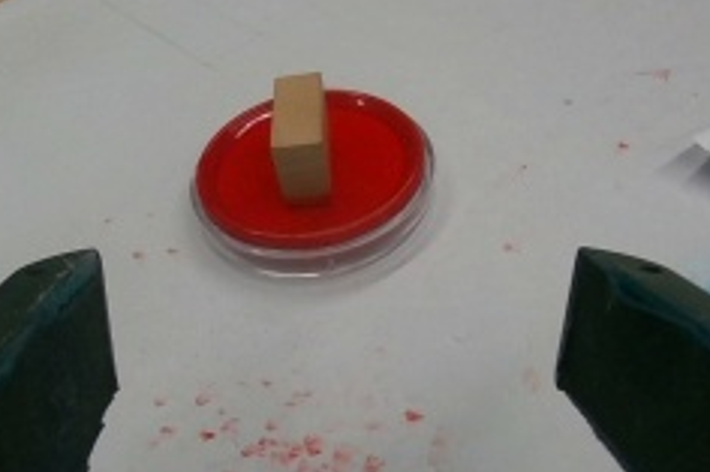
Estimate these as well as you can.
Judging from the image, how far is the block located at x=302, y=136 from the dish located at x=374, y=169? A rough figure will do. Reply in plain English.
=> The distance is about 3 centimeters.
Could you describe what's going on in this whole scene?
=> A tan, wooden-looking block stands on a round red dish or pad with a clear rim, which rests on a pale surface. Red specks and smudges are scattered over the surface, mostly near the bottom of the view. Two dark gripper fingers reach in from the lower left and right, with nothing held between them.
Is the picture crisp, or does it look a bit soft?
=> It looks a bit soft and grainy, though the main shapes are still easy to make out.
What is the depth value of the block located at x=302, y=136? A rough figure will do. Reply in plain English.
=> Roughly 19 centimeters.
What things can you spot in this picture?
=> There is a tan block, a round red dish with a clear rim, a pale surface with red marks, two dark gripper fingers and part of a whitish object at the right edge.
